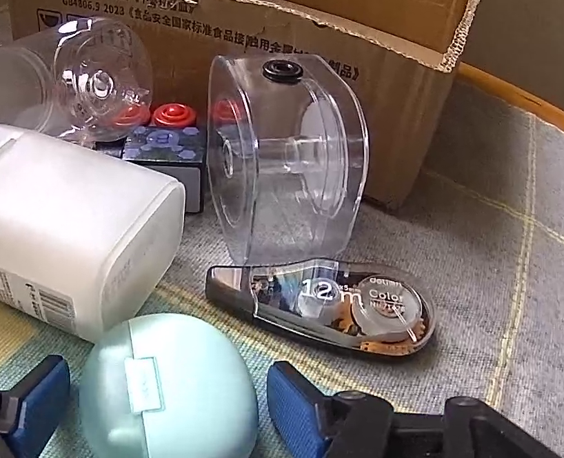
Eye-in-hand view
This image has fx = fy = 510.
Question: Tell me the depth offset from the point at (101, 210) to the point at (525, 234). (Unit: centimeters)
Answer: The gap is 10.5 cm.

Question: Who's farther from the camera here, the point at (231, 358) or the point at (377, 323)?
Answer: The point at (377, 323), it's more distant.

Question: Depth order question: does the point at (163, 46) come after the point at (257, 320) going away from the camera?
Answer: Yes.

